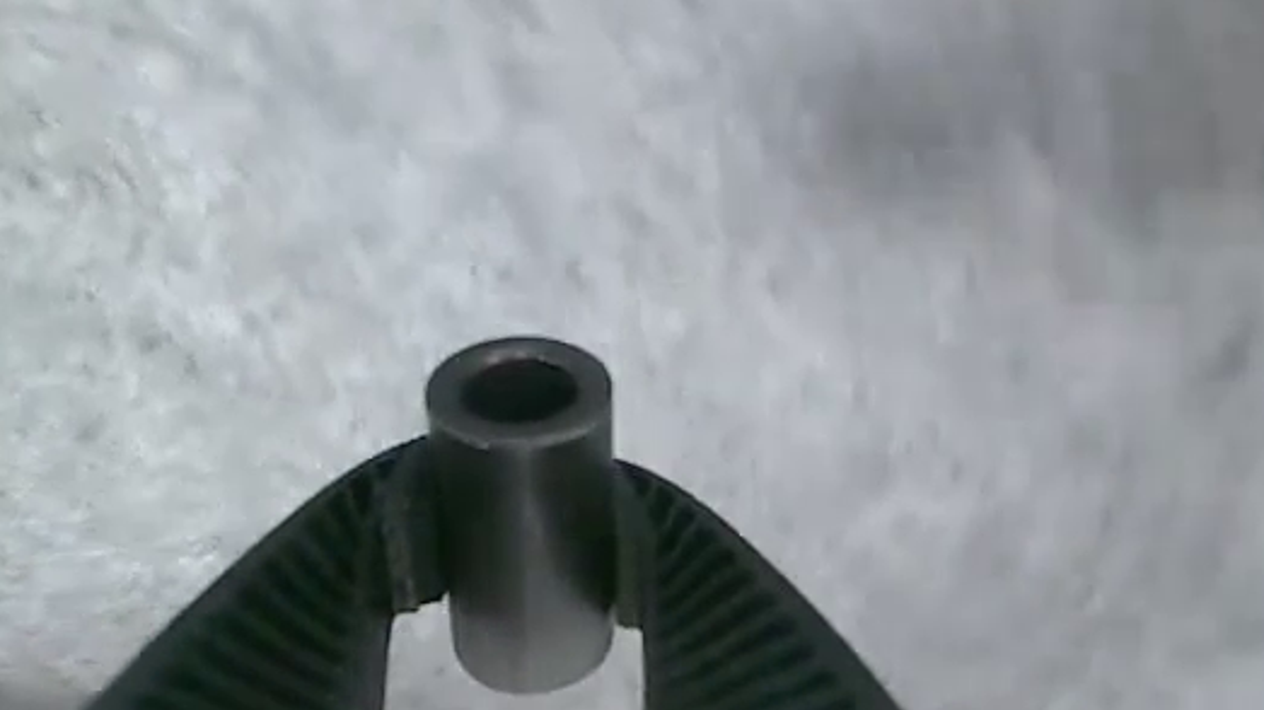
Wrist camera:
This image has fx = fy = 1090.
1. Quick one: is the dark sleeve under 0.3 inches wide?
Options: No | Yes
No
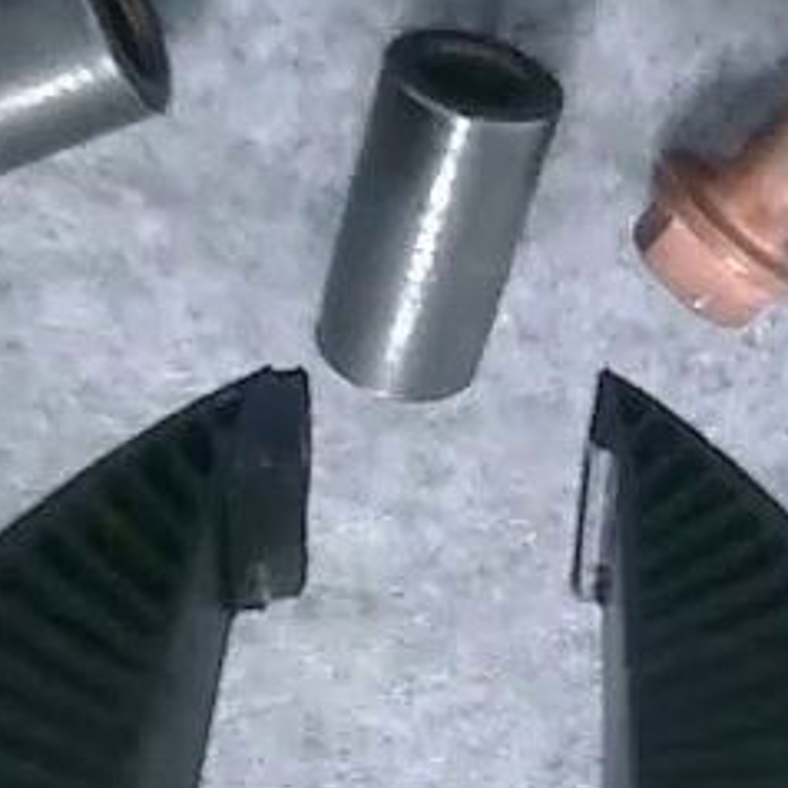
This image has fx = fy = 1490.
2. Quick one: is the dark steel sleeve under 0.27 inches wide?
Options: Yes | No
No
